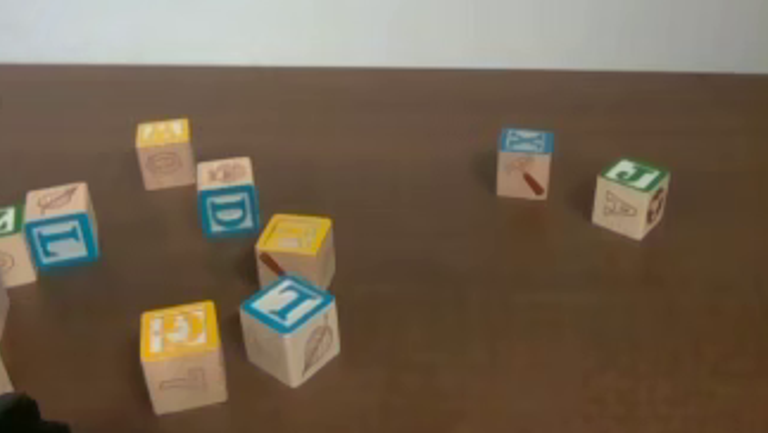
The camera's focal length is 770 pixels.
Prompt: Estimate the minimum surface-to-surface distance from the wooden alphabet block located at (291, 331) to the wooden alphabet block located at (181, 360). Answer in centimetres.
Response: 1.1

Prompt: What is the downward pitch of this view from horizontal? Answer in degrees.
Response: 34

